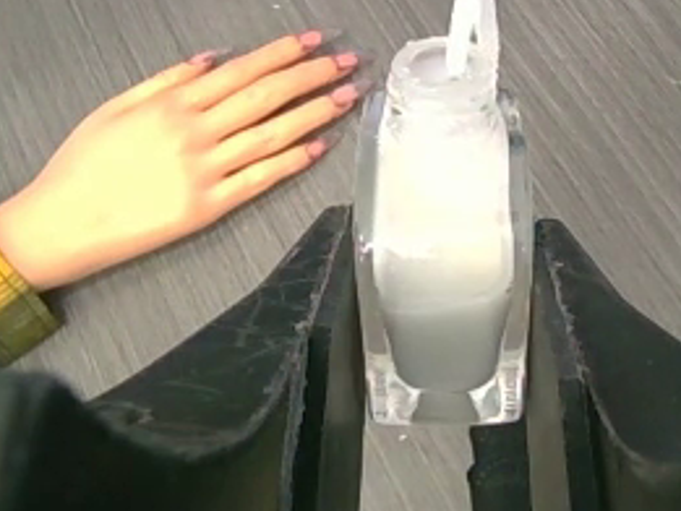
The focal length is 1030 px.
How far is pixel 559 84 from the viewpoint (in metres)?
0.493

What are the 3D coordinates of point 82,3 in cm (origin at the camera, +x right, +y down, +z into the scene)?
(-14.4, -14.1, 57.8)

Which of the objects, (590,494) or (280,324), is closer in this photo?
(590,494)

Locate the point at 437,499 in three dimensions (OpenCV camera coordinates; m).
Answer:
(0.042, 0.102, 0.448)

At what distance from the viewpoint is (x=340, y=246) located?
0.128 metres

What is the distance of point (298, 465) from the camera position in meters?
0.080

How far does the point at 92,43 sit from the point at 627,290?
0.316 meters

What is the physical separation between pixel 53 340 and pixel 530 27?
0.279m

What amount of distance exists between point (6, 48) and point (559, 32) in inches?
12.00

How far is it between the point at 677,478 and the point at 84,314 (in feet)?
1.599

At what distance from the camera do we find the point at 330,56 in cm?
51.5

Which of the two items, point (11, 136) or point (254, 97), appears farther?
point (11, 136)

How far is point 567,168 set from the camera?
0.479 m

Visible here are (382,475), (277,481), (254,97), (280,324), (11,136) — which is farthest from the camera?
(11,136)

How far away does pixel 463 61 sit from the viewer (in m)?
0.108

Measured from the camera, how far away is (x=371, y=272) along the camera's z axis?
118 millimetres

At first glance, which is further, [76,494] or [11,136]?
[11,136]

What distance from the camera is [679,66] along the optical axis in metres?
0.481

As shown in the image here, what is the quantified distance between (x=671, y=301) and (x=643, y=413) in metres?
0.392

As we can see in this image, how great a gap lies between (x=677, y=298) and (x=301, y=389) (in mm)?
392

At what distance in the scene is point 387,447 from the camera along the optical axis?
460mm

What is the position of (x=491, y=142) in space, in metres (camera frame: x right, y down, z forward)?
(0.017, -0.013, 0.115)

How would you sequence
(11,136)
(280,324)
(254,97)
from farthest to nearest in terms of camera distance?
(11,136)
(254,97)
(280,324)
